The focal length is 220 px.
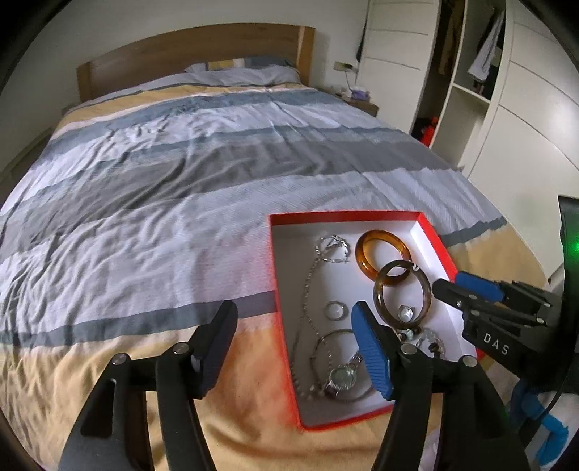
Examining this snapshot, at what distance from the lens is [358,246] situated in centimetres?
25.5

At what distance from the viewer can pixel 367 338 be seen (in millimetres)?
93

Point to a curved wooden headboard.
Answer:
(187,54)

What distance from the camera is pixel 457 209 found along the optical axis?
34.1 cm

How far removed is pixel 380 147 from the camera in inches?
19.37

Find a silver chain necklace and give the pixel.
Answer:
(307, 291)

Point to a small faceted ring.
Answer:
(405, 312)

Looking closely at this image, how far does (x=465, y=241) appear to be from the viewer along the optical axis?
0.288m

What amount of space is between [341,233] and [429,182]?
282 millimetres

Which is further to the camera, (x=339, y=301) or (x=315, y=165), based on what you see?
(x=315, y=165)

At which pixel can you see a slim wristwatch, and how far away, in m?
(342, 377), 0.161 m

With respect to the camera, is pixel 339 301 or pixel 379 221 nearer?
pixel 339 301

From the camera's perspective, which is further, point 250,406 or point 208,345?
point 250,406

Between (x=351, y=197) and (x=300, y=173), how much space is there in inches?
3.73

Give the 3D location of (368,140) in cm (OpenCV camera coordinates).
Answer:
(19.4, -28.2, 51.8)

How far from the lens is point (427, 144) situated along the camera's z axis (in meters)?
1.245

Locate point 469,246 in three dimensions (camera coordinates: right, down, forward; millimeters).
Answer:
(284, 0, 281)

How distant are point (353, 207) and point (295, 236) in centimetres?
10.8

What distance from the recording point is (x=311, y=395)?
0.159 m

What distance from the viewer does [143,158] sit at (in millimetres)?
387

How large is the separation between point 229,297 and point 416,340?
199 mm
